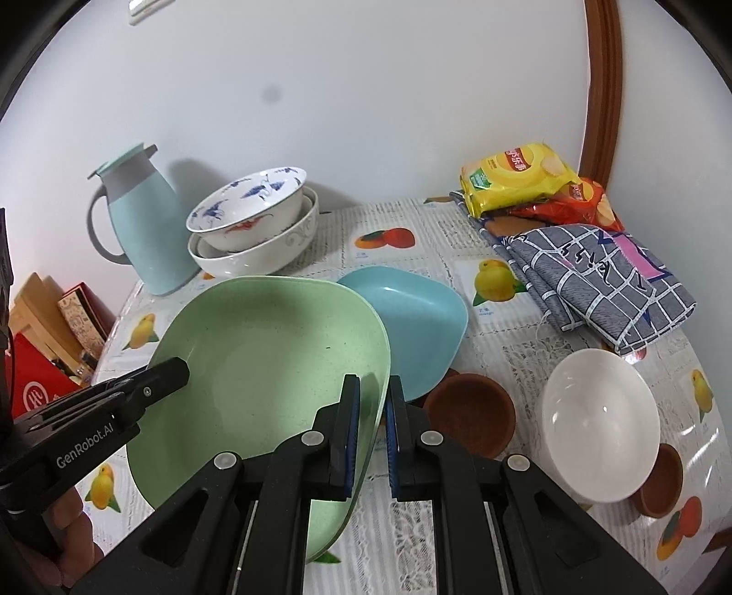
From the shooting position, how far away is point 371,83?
330mm

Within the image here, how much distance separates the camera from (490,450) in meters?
0.17

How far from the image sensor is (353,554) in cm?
14.9

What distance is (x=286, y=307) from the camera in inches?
6.65

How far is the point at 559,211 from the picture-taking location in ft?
1.13

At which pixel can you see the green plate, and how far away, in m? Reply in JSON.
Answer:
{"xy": [275, 348], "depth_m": 0.164}

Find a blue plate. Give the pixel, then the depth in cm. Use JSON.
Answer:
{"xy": [412, 321], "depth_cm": 27.8}

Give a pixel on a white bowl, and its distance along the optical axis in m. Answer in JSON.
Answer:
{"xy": [600, 421], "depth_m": 0.179}

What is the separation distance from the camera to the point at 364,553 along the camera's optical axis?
0.15 meters

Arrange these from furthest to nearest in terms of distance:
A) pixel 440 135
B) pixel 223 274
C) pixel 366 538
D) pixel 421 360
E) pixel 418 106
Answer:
1. pixel 440 135
2. pixel 418 106
3. pixel 223 274
4. pixel 421 360
5. pixel 366 538

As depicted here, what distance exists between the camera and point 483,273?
12.45 inches

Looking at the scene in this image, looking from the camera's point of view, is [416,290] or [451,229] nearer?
[416,290]

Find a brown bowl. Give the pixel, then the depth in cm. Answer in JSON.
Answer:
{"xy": [471, 408], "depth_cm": 20.2}

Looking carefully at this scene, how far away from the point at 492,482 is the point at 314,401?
0.327 feet

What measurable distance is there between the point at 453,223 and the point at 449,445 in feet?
1.27

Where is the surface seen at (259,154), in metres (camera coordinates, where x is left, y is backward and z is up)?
(0.185, -0.385, 0.258)

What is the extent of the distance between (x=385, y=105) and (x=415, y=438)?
1.514ft

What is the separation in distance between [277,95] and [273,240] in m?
0.26

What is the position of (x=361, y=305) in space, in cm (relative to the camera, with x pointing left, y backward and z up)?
(0.5, -14.3, 0.3)

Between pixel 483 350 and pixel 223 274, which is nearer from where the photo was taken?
pixel 483 350

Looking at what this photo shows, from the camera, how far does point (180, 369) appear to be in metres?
0.14
